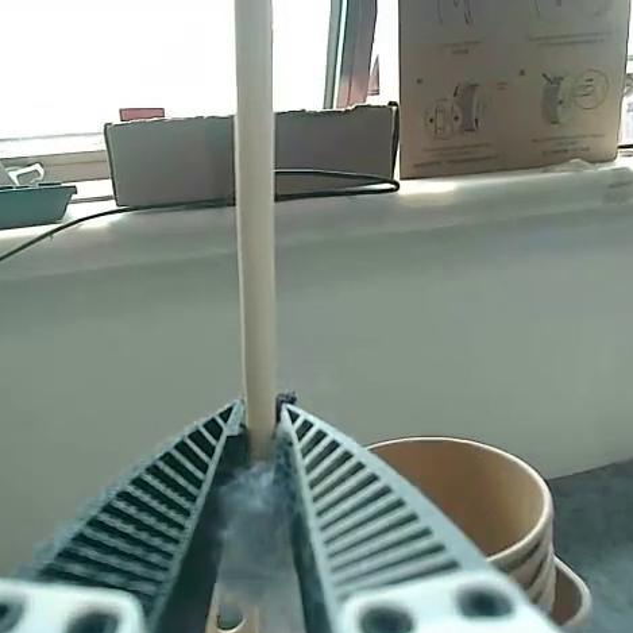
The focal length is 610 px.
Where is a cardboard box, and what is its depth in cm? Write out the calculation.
Position in the image: (513, 80)
Edges: (400, 89), (622, 89)
Apparent size = 622 - 400 = 222 px
Physical size: about 19.3 cm
Distance = focal length * physical size / apparent size = 610 * 19.3 / 222 = 53.0 cm
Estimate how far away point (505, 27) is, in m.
0.480
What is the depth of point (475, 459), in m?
0.228
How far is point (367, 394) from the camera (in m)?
0.494
